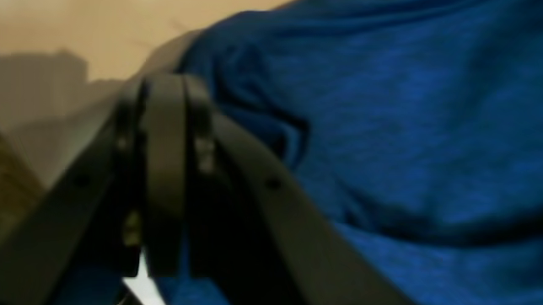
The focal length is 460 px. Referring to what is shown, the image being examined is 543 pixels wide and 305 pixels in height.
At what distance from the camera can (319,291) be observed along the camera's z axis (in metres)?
0.07

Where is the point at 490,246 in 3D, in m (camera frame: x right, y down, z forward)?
(0.067, 0.030, 0.165)

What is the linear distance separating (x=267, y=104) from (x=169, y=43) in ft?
0.14

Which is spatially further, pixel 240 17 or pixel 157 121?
pixel 240 17

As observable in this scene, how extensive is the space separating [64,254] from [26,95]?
117 mm

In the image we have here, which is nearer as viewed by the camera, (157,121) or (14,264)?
(14,264)

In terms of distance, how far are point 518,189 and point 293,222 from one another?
0.358 ft

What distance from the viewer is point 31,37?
15.4 cm

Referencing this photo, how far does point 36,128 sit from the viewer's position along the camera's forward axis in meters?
0.16

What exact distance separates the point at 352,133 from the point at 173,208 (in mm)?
75

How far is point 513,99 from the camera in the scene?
155 mm

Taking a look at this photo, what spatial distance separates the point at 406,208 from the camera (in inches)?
6.24

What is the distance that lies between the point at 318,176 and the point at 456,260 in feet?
0.17

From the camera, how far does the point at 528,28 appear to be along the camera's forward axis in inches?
5.98

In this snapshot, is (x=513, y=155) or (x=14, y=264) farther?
(x=513, y=155)

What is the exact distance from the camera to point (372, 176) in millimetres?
155

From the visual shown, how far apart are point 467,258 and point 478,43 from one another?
67 millimetres

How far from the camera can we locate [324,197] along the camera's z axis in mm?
155

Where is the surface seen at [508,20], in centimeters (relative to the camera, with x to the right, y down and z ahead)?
(6.7, -3.8, 15.1)

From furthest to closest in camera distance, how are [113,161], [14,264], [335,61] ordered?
[335,61]
[113,161]
[14,264]

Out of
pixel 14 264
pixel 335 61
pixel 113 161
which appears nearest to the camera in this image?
pixel 14 264

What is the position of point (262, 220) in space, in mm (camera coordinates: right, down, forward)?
(-2, 11, 78)

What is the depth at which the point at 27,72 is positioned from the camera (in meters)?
0.16
